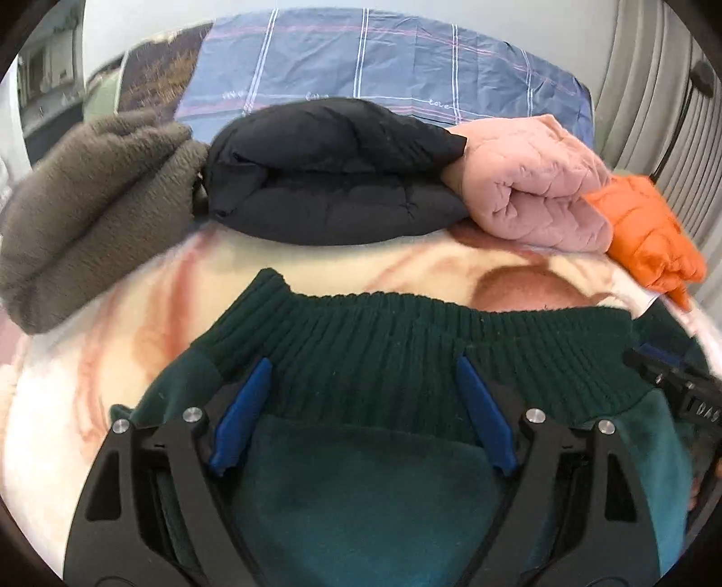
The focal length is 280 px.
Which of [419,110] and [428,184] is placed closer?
[428,184]

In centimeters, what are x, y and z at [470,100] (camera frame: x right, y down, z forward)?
(34.7, -59.4, 68.9)

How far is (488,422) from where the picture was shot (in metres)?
0.076

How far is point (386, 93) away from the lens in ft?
2.193

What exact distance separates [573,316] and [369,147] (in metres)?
0.205

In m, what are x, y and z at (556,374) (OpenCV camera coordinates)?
(0.101, 0.046, 0.113)

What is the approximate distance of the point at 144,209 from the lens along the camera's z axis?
0.525 feet

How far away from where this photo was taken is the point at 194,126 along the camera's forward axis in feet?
1.868

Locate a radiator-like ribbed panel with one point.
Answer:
(654, 90)

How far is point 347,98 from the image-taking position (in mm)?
203

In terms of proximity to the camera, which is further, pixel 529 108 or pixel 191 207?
pixel 529 108

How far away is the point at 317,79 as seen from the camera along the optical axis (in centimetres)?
63.4

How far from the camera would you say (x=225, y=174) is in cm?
16.4

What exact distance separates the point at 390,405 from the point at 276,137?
18.1 cm

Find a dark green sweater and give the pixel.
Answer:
(361,488)

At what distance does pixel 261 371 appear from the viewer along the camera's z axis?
0.103 m

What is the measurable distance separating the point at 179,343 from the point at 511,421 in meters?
0.172

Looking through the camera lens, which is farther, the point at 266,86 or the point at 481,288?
the point at 266,86

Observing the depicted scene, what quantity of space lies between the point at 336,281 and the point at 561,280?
20.3 centimetres
